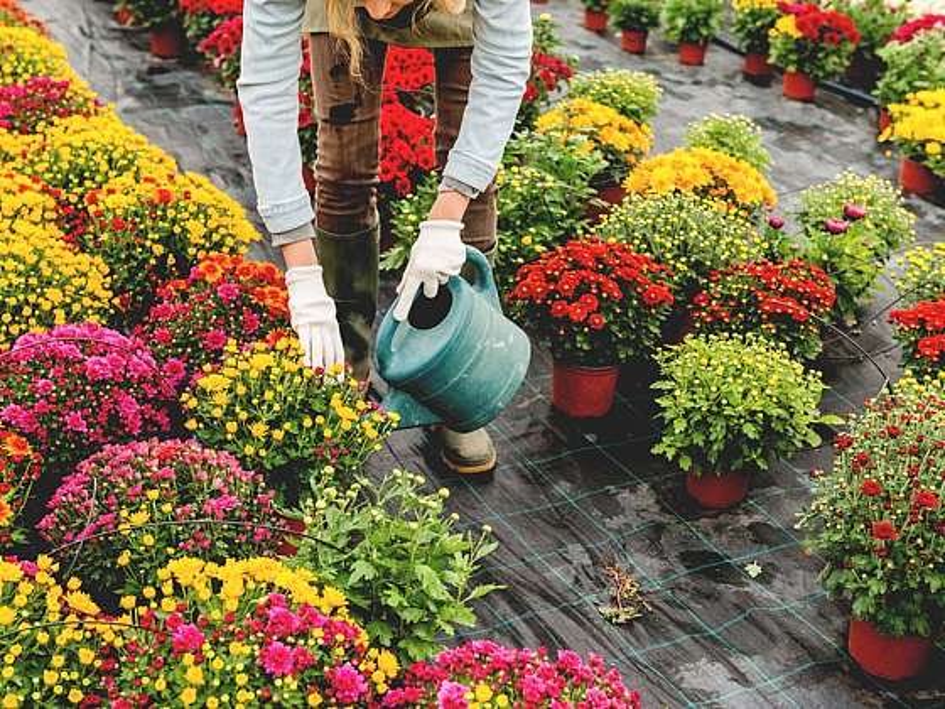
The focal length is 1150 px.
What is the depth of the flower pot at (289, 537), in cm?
279.4
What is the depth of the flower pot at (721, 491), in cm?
352.0
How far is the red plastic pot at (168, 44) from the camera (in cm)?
721.1
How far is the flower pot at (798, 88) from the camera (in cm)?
694.9
